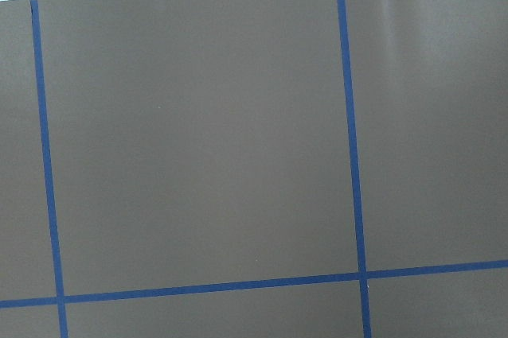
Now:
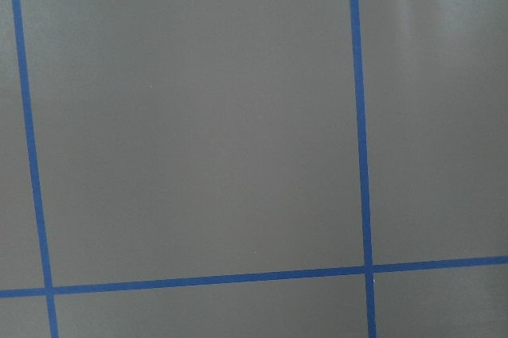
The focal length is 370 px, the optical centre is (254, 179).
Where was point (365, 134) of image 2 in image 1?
[356, 149]
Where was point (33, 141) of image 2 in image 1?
[48, 158]
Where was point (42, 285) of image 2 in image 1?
[54, 294]
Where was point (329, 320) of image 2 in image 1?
[326, 324]
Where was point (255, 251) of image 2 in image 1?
[256, 259]
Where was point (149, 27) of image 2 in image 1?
[158, 54]
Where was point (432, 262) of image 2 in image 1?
[422, 267]
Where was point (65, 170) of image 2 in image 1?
[78, 185]
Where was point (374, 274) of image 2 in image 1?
[368, 280]
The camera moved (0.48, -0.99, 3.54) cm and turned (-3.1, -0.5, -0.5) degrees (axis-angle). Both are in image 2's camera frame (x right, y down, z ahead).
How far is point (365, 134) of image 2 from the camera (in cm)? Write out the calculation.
Same point in image 1: (356, 149)
Lens distortion: small
Corrected for the turn = (356, 149) rotated by (3.1, 0.5, 0.5) degrees = (360, 130)
Parallax in x = 360 − 365 = -5 px, too small to triangulate
Depth by eye ≈ 44.7 cm
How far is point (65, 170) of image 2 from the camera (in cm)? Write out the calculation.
Same point in image 1: (78, 185)
Lens distortion: small
Corrected for the turn = (78, 185) rotated by (3.1, 0.5, 0.5) degrees = (82, 163)
Parallax in x = 82 − 65 = 17 px
Pixels from centre = 82 − 254 = -172 px
Depth = (focal length × move right − pixels from centre × move ahead) / parallax = (370 × 0.48 − (-172) × 3.54) / 17 = (177.6 − (-608.88)) / 17 = 786.48 / 17 = 46.3 cm
